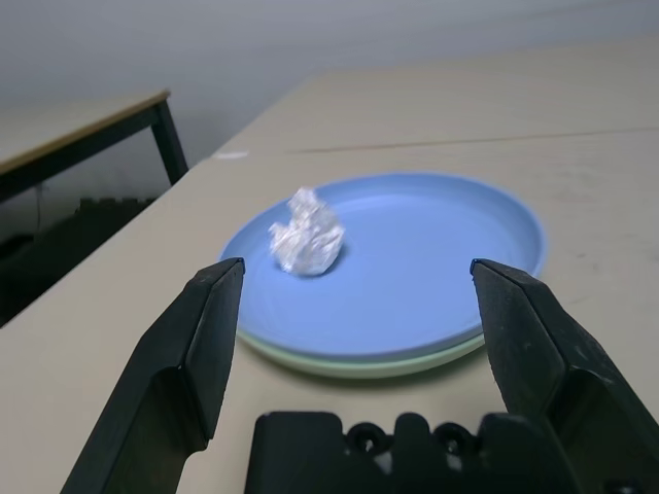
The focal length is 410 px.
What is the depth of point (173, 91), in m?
1.49
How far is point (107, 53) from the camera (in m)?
1.45
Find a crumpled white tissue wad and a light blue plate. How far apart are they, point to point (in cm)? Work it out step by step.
Crumpled white tissue wad: pixel (306, 234), depth ≈ 25.9 cm
Light blue plate: pixel (411, 263), depth ≈ 26.2 cm
Offset across the image ≈ 7.0 cm
Depth offset = 26.2 - 25.9 = 0.3 cm
Straight-line distance = sqrt(offset across the image^2 + depth offset^2) = sqrt(7.0^2 + 0.3^2) = 7.0 cm
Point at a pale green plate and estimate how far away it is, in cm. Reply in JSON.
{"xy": [360, 367], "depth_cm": 17.7}
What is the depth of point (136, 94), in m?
1.21
